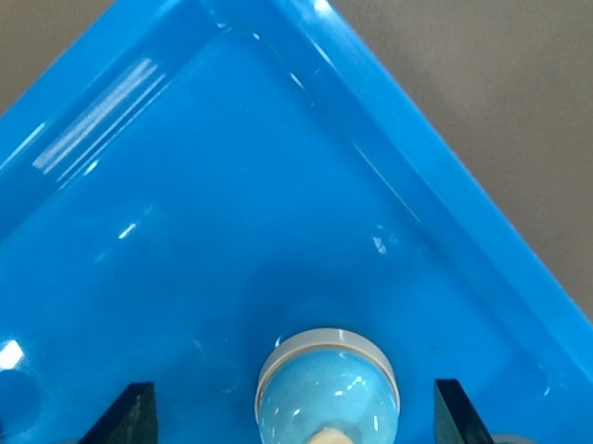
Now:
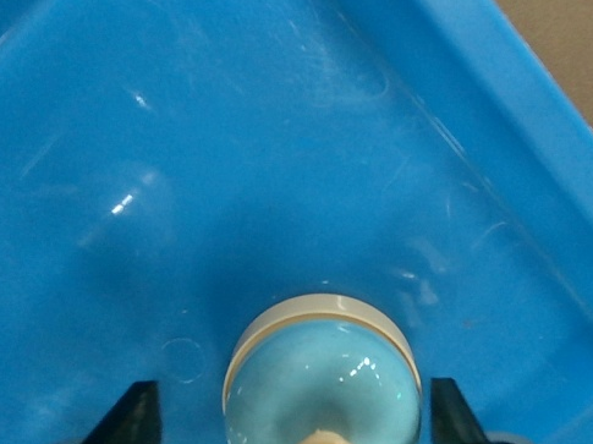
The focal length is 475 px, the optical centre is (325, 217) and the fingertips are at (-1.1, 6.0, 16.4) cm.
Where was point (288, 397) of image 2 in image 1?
[304, 404]
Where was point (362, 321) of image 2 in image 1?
[356, 349]
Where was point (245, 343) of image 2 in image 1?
[272, 365]
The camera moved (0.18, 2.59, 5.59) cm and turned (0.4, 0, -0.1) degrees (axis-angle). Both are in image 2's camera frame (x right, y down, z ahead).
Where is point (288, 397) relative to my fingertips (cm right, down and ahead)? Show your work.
Match in image 1: (304, 404)
Lens distortion: small
Corrected for the turn = (304, 404) rotated by (-0.4, 0, 0.1) degrees = (304, 408)
Shift in x = 304 - 288 = 16 px
Pixels from centre = 304 - 325 = -21 px
Depth = (focal length * move right - pixels from centre * move ahead) / shift = (475 * 0.18 - (-21) * 5.59) / 16 = (85.5 - (-117.39)) / 16 = 202.89 / 16 = 12.7 cm
Right of the camera = (x - centre x) * depth / focal length = (288 - 325) * 12.7 / 475 = -1.0 cm
Down from the camera = (y - centre y) * depth / focal length = (397 - 217) * 12.7 / 475 = 4.8 cm
From the fingertips = (right, down, depth) - fingertips = (-1.0, 4.8, 12.7) - (-1.1, 6.0, 16.4) = (0.1, -1.2, -3.7) cm
Between the fingers? maybe
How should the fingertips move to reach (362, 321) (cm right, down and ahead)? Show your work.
Match in image 1: (356, 349)
Lens distortion: small
Corrected for the turn = (356, 349) rotated by (-0.4, 0, 0.1) degrees = (356, 353)
Shift in y = 353 - 321 = 32 px
Pixels from centre = 353 - 217 = 136 px
Depth = (focal length * move down - pixels from centre * move ahead) / shift = (475 * 2.59 - 136 * 5.59) / 32 = (1230.25 - 760.24) / 32 = 470.01 / 32 = 14.7 cm
Right of the camera = (x - centre x) * depth / focal length = (362 - 325) * 14.7 / 475 = 1.1 cm
Down from the camera = (y - centre y) * depth / focal length = (321 - 217) * 14.7 / 475 = 3.2 cm
From the fingertips = (right, down, depth) - fingertips = (1.1, 3.2, 14.7) - (-1.1, 6.0, 16.4) = (2.2, -2.8, -1.7) cm
Between the fingers? no
